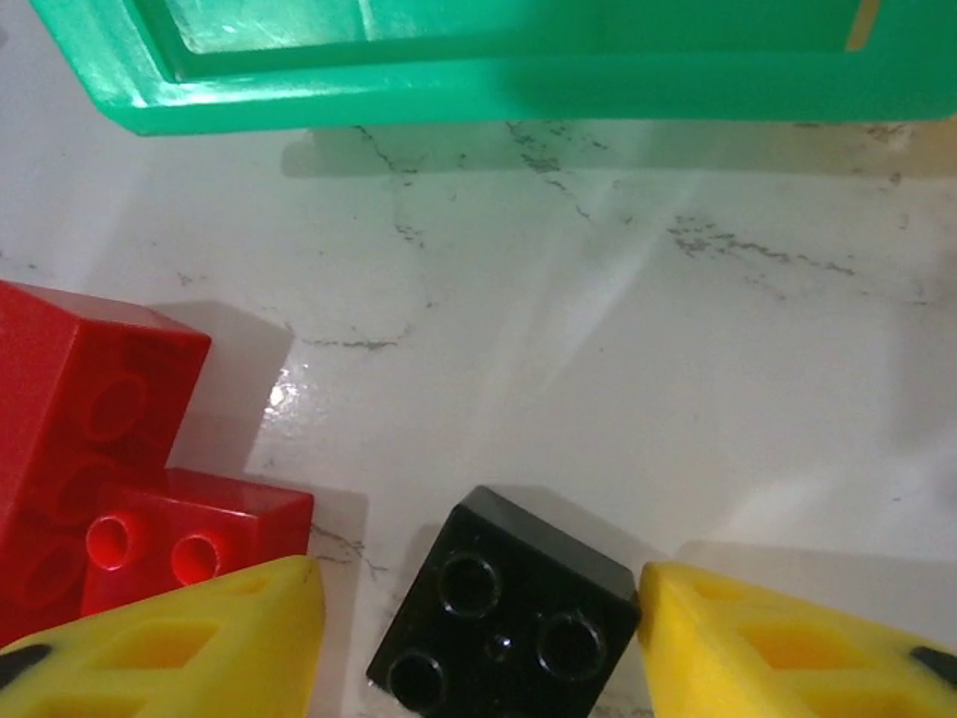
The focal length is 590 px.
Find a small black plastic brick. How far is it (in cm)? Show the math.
Pixel: (516, 621)
Edges: (416, 580), (602, 687)
Size in pixels = √((602 - 416)² + (687 - 580)²) = 215 px
Real size ≈ 3.1 cm
Distance = focal length · real size / size in pixels = 590 · 3.1 / 215 = 8.5 cm
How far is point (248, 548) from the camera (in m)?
0.10
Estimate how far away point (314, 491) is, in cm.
11.3
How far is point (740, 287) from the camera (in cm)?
10.0
